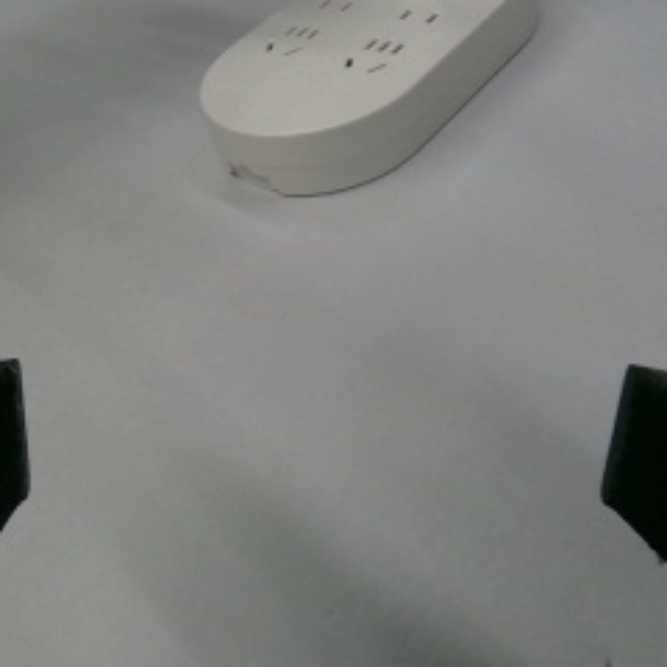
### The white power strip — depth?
0.232 m

